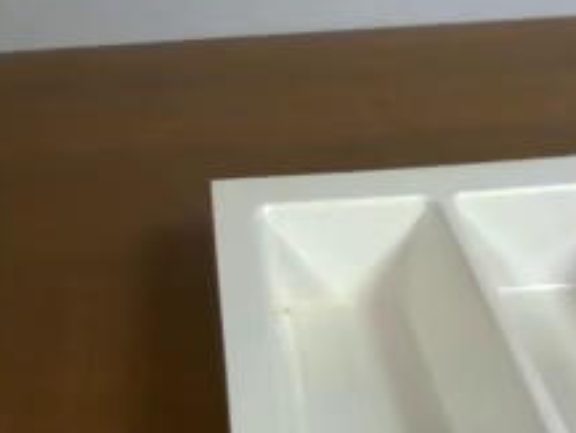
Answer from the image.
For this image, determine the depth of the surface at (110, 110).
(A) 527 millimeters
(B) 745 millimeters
A
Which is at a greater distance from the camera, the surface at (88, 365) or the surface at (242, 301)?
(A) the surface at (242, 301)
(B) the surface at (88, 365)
B
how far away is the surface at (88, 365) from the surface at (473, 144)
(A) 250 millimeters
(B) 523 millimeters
A
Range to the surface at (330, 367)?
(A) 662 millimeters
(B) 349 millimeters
B
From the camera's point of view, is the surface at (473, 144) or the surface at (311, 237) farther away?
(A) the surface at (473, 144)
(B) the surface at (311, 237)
A
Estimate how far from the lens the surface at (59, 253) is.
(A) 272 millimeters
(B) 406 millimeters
B
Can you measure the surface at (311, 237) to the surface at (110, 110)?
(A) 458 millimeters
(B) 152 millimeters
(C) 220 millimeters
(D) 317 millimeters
C
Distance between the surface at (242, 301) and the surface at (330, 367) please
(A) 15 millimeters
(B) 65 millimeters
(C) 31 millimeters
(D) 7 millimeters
B
